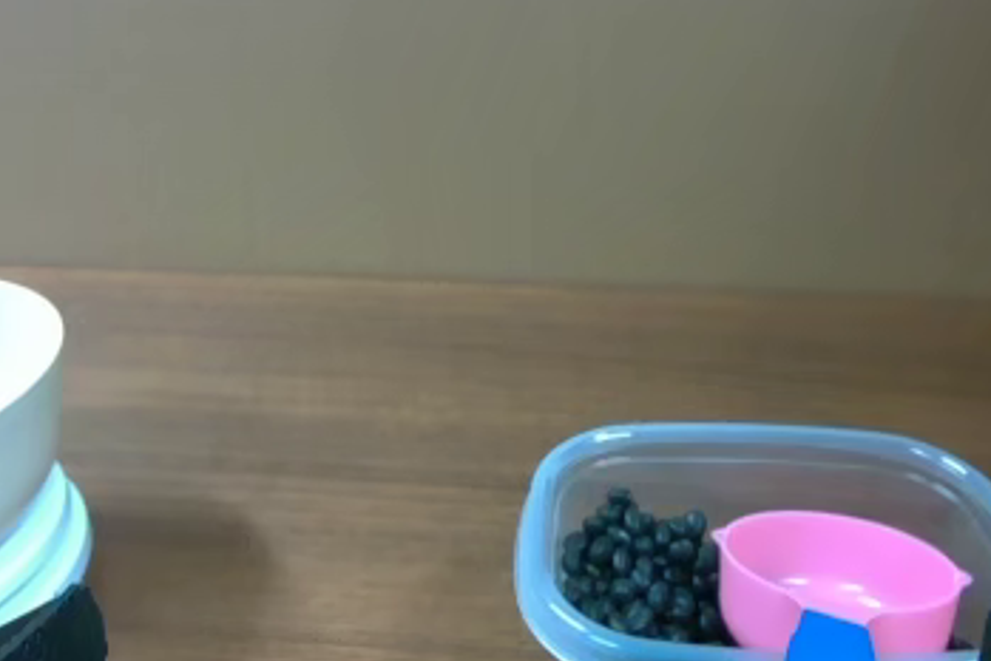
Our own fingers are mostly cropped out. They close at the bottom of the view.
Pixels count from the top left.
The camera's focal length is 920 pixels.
Input: How far should the hand move laterally to line up with the pink scoop? I need it in centimeters. A rough figure will do. Write numbers in words.
Output: Right ten centimetres
Input: If we only count the gripper's forward direction, how far is the pink scoop from the fingertips? I need it in centimeters. A rough figure will do. Write numbers in words.
Output: Eighteen centimetres
